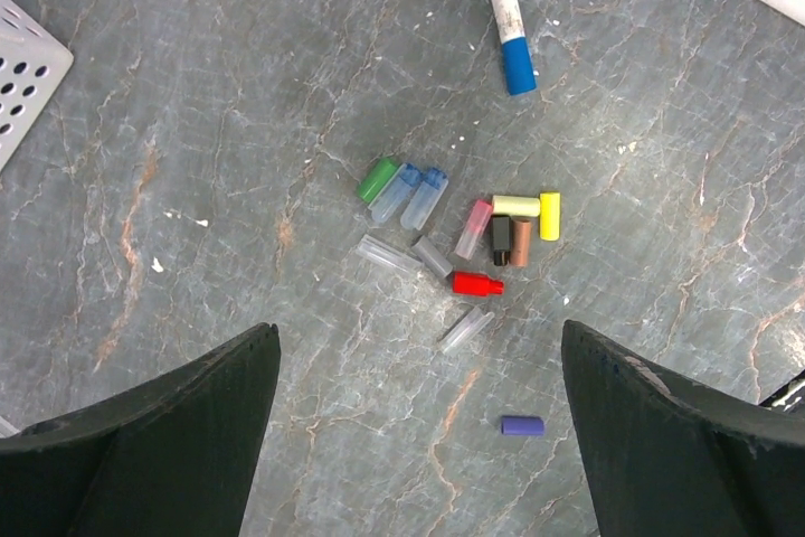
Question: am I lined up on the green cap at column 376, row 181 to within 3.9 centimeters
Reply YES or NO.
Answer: NO.

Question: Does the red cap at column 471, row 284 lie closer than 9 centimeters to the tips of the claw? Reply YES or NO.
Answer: NO.

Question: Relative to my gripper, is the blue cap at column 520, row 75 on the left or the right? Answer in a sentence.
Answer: To grasp the blue cap at column 520, row 75, the jaws have to slide right.

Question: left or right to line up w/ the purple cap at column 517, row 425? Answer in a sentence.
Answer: From the hand's current position, the purple cap at column 517, row 425 is to the right.

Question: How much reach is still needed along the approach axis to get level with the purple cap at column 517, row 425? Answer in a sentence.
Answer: The approach-axis offset between the TCP and the purple cap at column 517, row 425 is 5.6 centimeters.

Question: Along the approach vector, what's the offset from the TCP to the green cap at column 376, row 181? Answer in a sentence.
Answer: To be level with the green cap at column 376, row 181, the gripper must still advance 16.2 centimeters.

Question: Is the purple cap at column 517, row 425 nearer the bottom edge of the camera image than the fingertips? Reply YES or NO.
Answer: YES.

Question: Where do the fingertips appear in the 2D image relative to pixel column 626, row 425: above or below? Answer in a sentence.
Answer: In the 2D image, the fingertips are above pixel column 626, row 425.

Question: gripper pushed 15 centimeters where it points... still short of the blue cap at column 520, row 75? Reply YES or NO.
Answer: YES.

